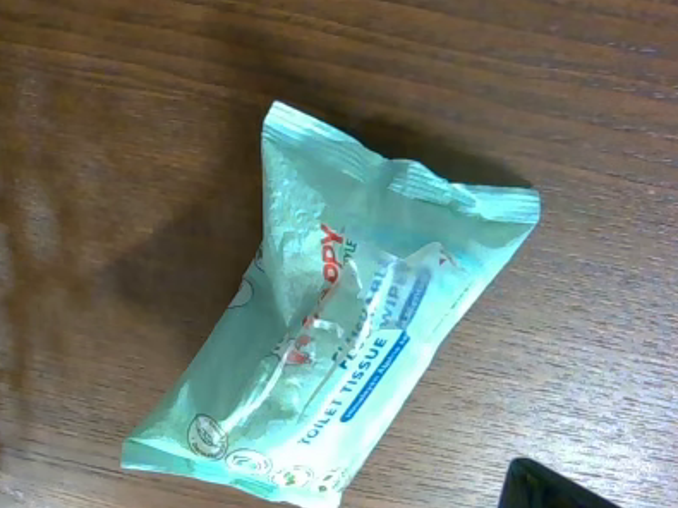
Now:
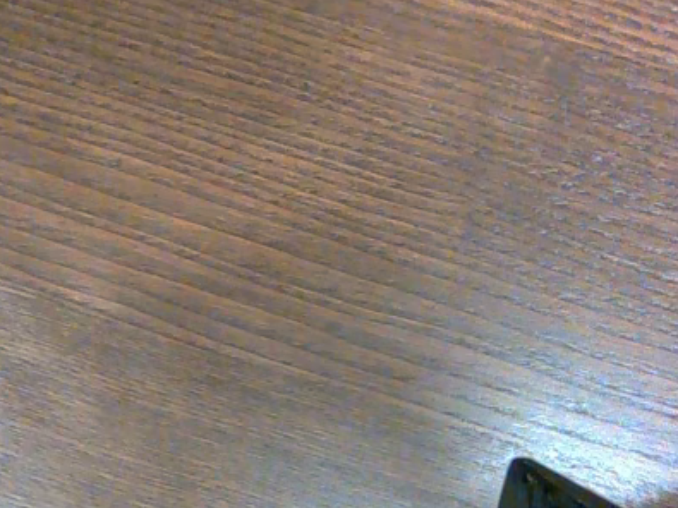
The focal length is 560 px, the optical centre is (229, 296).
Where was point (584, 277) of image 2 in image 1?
out of view
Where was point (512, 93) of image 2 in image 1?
out of view
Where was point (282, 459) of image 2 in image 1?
hidden
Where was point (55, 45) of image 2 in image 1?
out of view
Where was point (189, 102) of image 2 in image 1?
out of view
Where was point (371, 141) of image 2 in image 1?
out of view
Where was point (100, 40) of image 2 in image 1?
out of view
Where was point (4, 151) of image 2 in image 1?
out of view
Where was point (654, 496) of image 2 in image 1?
out of view
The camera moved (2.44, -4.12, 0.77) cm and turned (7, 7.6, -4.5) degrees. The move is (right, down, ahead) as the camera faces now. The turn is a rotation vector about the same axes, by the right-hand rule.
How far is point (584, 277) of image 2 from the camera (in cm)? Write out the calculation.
Same point in image 1: out of view, so can't triangulate
Depth by eye: about 15.1 cm
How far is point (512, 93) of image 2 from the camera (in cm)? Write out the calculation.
Same point in image 1: out of view, so can't triangulate
Depth by eye: about 13.9 cm
